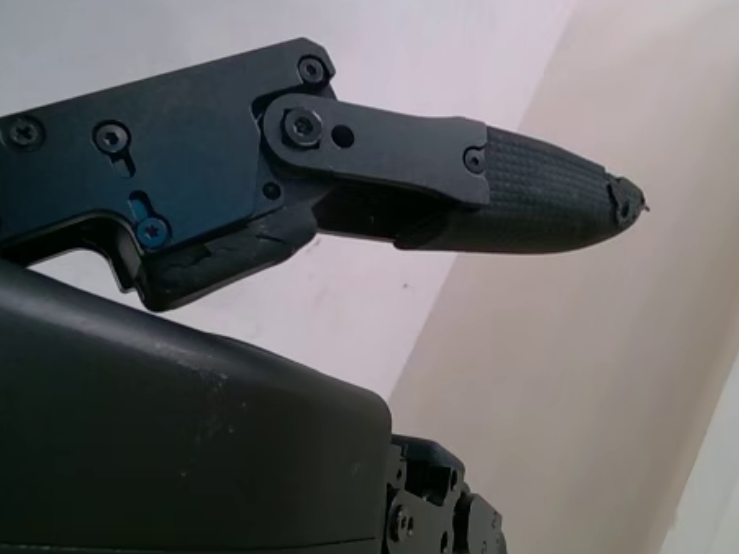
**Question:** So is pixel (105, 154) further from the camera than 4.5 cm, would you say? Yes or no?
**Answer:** Yes.

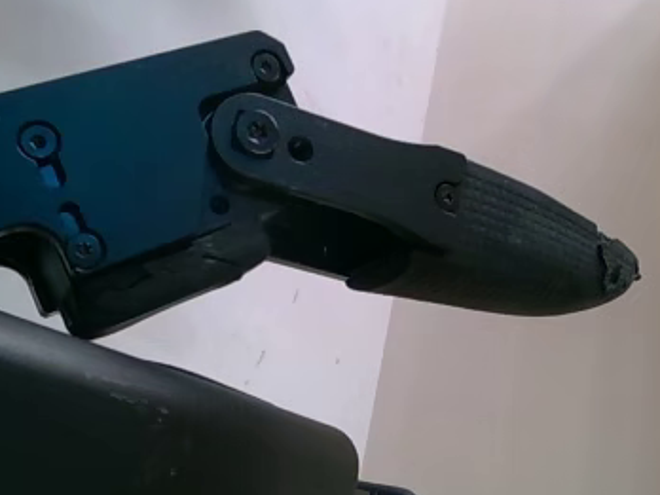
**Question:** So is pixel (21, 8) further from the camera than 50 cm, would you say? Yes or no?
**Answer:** No.

